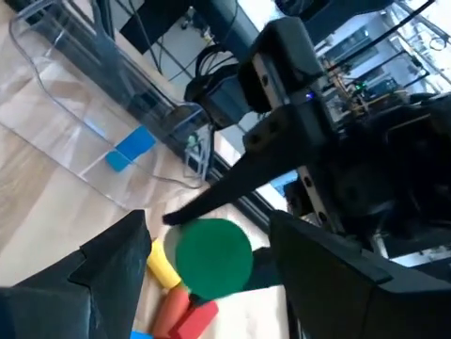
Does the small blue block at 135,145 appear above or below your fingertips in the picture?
above

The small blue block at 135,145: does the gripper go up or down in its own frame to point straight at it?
down

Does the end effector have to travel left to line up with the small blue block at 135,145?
yep

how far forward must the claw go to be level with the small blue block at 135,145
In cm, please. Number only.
29.8

